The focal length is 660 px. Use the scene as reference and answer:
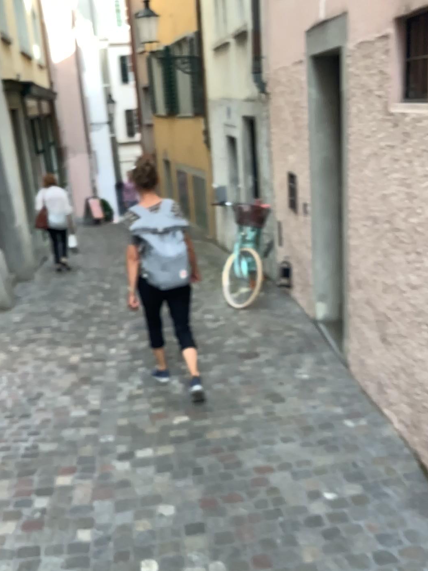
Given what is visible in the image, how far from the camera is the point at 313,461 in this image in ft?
10.6

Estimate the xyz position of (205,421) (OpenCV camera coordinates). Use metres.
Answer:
(-0.05, 0.80, 3.91)

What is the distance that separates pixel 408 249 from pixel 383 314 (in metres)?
0.57

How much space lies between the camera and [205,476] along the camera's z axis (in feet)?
10.5

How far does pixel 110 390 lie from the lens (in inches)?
180

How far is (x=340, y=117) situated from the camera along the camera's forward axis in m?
4.15

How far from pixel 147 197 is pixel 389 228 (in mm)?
1651

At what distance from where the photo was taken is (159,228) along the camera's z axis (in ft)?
13.9

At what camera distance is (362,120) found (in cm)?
349

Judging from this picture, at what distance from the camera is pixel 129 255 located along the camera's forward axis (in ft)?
13.8

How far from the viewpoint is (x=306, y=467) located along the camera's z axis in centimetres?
319

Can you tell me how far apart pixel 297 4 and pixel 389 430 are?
2942mm

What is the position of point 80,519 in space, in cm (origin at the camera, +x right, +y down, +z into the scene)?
(-59, 103, 290)

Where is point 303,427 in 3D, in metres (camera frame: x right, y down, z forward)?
(0.50, 0.79, 3.67)

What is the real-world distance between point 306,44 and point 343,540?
3.16m

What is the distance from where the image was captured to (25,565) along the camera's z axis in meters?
2.58
